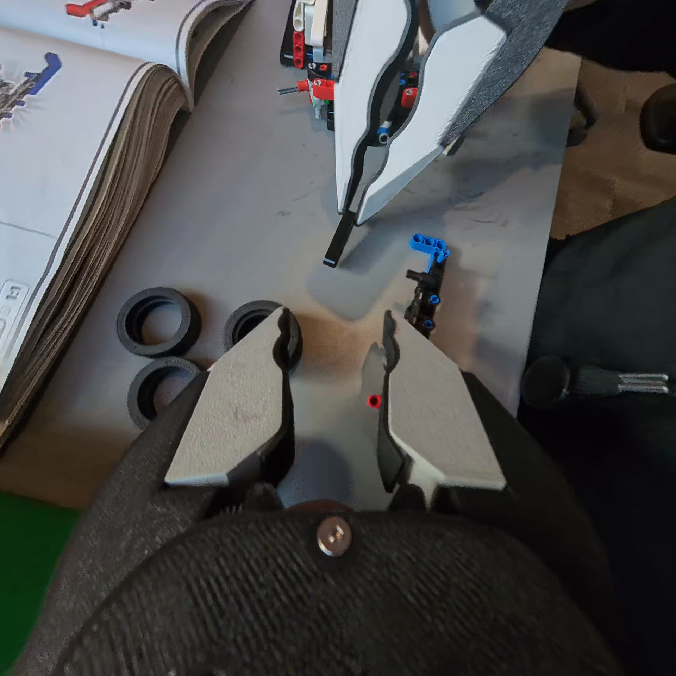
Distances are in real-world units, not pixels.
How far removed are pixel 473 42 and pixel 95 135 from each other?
202mm

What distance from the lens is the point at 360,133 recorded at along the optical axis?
150mm

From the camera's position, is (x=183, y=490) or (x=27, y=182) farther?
(x=27, y=182)

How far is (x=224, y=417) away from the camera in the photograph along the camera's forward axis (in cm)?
7.7

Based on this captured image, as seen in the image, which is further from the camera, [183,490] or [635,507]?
[635,507]

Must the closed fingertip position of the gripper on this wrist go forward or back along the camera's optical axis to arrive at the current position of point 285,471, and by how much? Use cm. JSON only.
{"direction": "back", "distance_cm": 7.5}

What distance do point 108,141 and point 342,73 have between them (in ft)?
0.45

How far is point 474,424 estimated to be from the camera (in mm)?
75

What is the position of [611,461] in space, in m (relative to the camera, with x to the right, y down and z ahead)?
(0.130, 0.059, 0.135)

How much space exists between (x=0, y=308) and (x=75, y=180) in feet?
0.26

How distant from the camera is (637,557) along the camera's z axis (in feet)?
0.40

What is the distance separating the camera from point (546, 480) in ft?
0.20

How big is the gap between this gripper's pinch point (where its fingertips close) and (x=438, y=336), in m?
0.07

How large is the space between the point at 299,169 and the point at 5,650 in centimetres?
25.5

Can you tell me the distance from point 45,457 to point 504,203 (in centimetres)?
33.2

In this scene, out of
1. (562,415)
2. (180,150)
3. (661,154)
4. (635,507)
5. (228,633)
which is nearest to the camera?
(228,633)

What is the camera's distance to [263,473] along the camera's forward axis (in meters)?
0.07

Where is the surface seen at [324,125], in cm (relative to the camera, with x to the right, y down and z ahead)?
(-1.1, -16.7, 22.2)

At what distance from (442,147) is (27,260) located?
226mm

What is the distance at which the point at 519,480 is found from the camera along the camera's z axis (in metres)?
0.06

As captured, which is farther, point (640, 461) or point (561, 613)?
point (640, 461)

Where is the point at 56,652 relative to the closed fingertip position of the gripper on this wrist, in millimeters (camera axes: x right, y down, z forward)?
(-40, 60, -111)

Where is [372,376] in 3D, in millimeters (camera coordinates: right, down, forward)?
(21, 24, 174)

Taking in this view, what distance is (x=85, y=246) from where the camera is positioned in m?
0.17

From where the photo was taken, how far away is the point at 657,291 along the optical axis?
0.442 feet

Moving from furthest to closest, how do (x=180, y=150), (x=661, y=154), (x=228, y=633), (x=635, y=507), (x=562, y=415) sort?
(x=661, y=154)
(x=180, y=150)
(x=562, y=415)
(x=635, y=507)
(x=228, y=633)

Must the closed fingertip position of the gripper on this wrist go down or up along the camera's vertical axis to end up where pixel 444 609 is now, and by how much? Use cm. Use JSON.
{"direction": "down", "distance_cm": 5.5}
